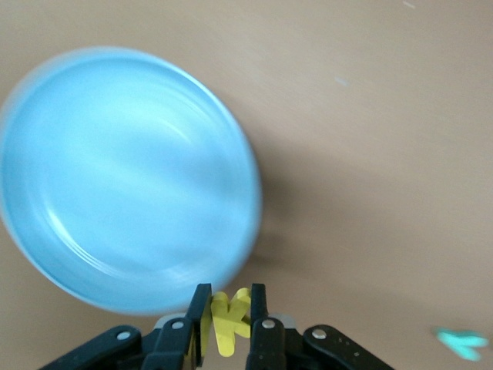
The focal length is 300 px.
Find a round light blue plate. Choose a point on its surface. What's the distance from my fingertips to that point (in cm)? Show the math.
Where the fingertips would meet: pixel (230, 301), depth ~ 16.4 cm
Round light blue plate: pixel (115, 177), depth ~ 23.5 cm
Forward = object depth - fingertip depth = 23.5 - 16.4 = 7.1 cm
Right of the fingertips ~ -9.5 cm
Down from the fingertips ~ -7.1 cm
Distance = sqrt(forward**2 + right**2 + down**2) = sqrt(7.1**2 + (-9.5)**2 + (-7.1)**2) = 13.8 cm
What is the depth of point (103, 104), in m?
0.222
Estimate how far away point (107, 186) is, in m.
0.237
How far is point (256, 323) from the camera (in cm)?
11.8
